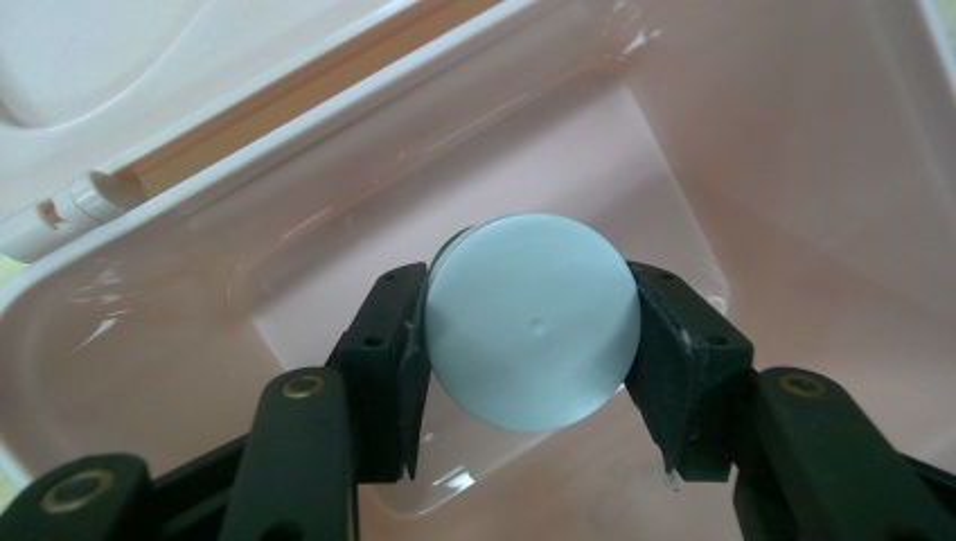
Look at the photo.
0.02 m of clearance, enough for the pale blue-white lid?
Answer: No.
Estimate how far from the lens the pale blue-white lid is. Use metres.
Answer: 0.090 m.
